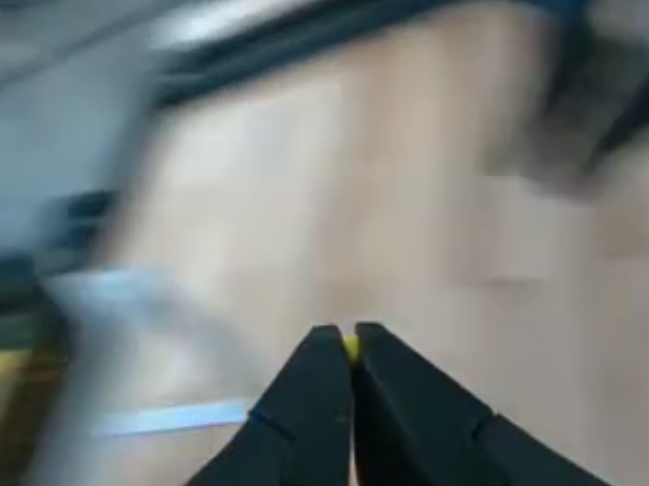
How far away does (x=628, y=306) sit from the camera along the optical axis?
34.8cm

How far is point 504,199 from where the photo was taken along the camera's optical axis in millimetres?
428

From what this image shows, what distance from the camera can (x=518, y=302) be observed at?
0.38 metres

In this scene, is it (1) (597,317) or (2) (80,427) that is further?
(1) (597,317)

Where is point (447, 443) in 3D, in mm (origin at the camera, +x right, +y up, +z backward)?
(12, -19, -70)

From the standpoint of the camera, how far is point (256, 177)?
0.57m

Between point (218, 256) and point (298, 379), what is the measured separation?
17.73 inches

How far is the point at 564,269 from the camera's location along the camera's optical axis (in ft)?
1.24

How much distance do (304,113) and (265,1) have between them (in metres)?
0.19

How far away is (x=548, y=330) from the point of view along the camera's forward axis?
361mm

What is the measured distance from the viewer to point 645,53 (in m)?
0.22

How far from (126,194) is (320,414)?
23.90 inches

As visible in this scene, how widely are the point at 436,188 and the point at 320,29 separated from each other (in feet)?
0.78

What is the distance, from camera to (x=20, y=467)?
251mm

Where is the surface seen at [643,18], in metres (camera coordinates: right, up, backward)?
(0.098, 0.070, -0.224)

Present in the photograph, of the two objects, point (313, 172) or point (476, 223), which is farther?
point (313, 172)

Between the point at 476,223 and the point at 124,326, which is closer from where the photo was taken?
the point at 124,326

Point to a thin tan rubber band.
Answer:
(348,339)
